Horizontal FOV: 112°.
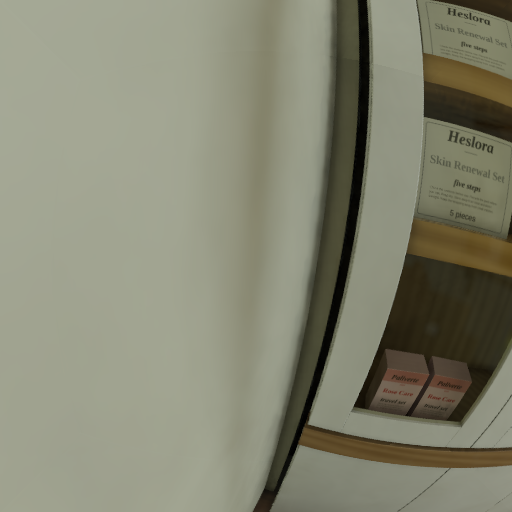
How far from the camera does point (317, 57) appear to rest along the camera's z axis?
27.7 cm

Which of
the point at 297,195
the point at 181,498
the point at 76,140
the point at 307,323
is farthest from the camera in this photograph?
the point at 307,323

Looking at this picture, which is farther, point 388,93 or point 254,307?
point 388,93

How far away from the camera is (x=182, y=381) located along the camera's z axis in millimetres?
128

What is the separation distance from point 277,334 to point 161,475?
23.5 cm

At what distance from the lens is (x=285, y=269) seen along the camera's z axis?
29.9 cm

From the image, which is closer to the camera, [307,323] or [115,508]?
[115,508]

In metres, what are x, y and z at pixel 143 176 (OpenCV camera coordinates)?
(-0.039, -0.027, 0.081)

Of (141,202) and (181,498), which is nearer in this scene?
(141,202)

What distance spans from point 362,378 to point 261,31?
54.0 centimetres

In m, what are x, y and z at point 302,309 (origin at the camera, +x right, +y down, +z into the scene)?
(0.092, 0.106, 0.504)

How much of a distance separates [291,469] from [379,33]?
1063mm

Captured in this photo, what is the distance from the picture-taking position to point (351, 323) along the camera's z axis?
0.426 metres

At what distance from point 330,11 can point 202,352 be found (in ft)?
1.902

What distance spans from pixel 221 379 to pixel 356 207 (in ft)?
2.316

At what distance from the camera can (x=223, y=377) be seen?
18.3 cm

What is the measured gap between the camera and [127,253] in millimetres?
81

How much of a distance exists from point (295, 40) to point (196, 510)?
0.487 metres

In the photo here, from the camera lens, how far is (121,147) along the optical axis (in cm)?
6.9

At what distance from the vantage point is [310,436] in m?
0.521

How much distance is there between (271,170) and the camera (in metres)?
0.195

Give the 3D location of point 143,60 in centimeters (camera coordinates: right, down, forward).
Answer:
(-3.7, -6.5, 6.4)

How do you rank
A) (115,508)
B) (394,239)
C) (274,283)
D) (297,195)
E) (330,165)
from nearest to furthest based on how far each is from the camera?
(115,508) < (274,283) < (297,195) < (394,239) < (330,165)
